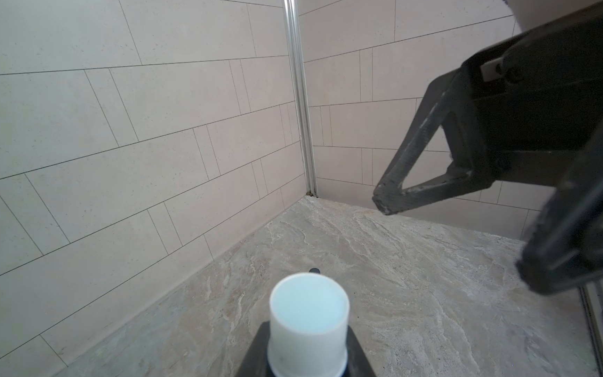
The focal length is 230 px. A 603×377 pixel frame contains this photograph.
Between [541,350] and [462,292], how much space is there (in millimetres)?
120

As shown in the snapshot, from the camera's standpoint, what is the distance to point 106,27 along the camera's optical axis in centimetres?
44.8

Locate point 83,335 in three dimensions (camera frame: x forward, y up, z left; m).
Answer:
(0.458, -0.279, 0.444)

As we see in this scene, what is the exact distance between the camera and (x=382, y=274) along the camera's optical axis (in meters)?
0.51

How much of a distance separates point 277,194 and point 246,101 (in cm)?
30.7

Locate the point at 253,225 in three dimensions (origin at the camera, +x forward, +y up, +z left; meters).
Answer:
(0.775, -0.119, 0.161)

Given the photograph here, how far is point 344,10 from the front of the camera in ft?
2.19

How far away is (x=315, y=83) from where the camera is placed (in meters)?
0.80

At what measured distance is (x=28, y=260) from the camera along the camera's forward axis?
39.3 cm

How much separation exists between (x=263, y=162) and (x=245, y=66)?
0.26 metres

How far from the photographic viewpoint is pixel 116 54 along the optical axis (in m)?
0.46

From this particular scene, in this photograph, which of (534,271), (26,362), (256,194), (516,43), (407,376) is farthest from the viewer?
(256,194)

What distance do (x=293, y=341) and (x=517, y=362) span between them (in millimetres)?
456

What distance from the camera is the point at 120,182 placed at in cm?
48.7

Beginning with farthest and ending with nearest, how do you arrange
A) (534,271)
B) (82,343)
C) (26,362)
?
(82,343) > (26,362) > (534,271)

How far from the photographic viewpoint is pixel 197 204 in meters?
0.62

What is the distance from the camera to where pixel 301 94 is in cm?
82.8

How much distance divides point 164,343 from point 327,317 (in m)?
0.52

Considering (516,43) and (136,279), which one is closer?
(516,43)

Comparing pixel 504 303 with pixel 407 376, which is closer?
pixel 407 376

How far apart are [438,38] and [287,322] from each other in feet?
2.29

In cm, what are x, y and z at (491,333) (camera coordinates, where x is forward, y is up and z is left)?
(36.7, -22.0, -30.8)

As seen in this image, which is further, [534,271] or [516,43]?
[516,43]
